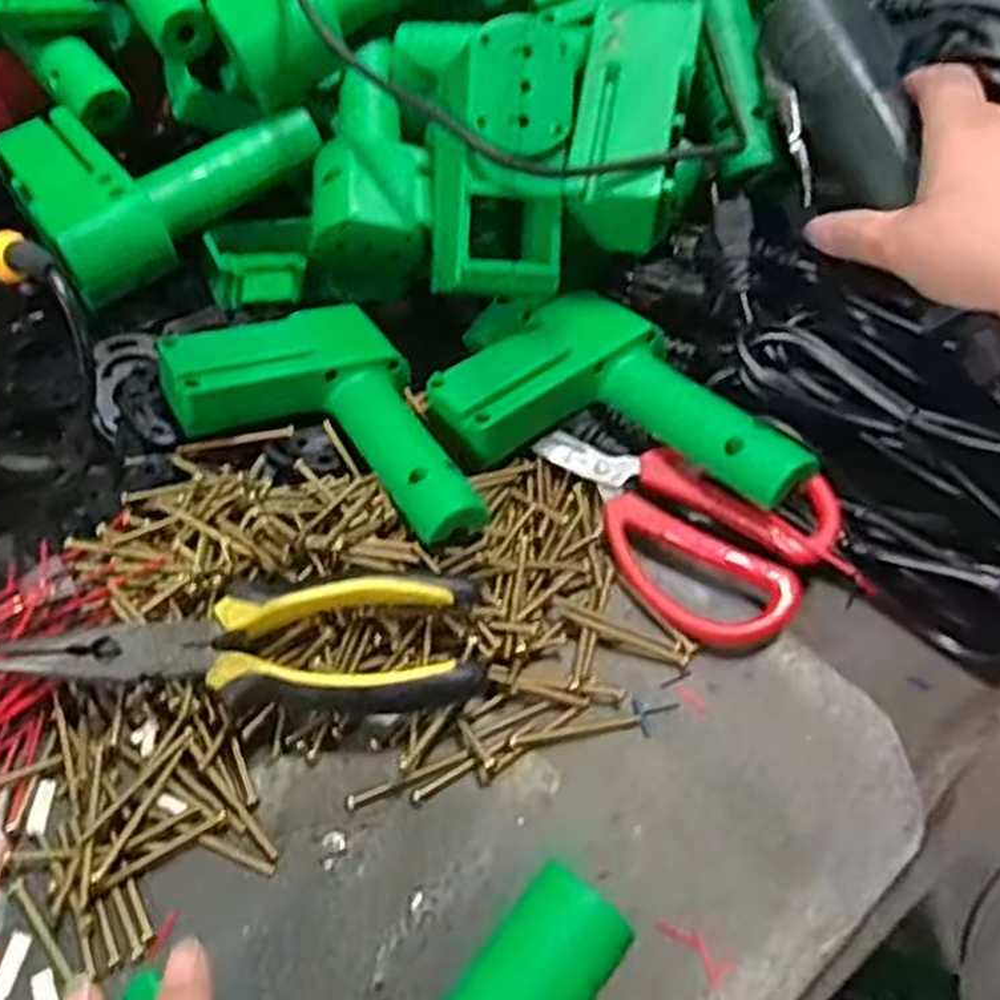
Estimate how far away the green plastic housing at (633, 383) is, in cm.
41.0
